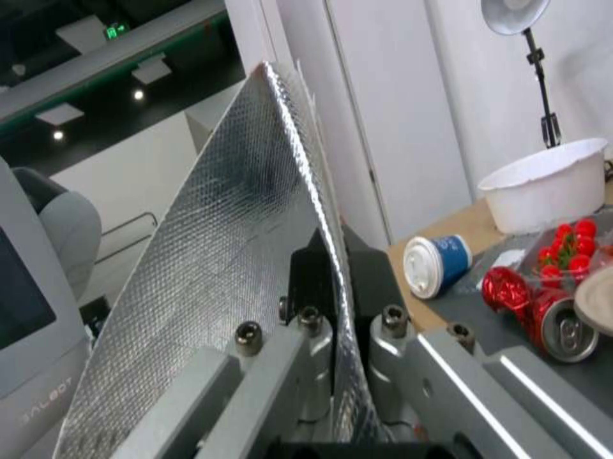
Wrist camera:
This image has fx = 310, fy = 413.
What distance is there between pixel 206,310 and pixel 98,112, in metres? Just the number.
6.059
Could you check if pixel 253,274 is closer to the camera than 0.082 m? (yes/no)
no
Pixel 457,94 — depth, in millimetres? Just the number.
1278
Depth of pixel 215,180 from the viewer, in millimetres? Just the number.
158
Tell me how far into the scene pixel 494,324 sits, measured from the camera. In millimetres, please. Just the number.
422
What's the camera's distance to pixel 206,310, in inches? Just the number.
6.6
